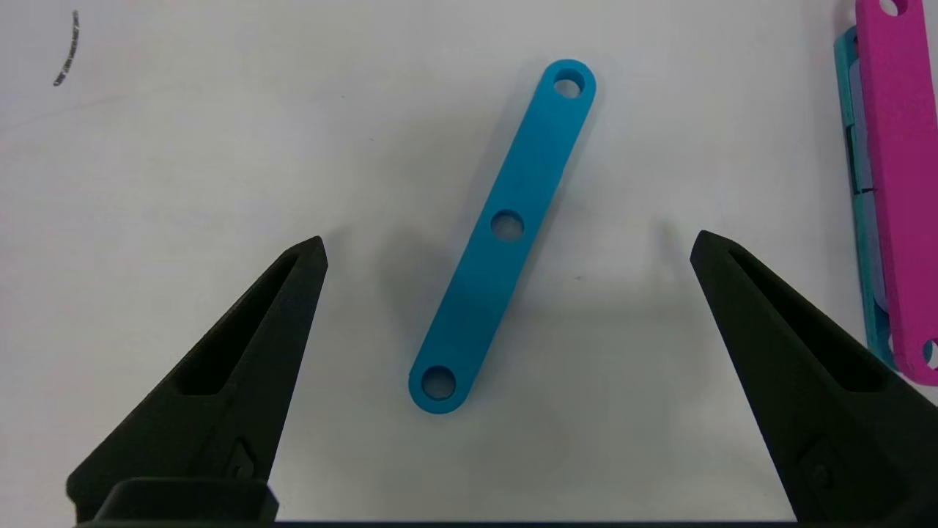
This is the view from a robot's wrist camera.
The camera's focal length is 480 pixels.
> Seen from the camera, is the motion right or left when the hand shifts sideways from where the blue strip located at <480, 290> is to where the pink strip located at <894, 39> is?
right
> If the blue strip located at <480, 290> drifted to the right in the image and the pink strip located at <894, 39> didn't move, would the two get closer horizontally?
yes
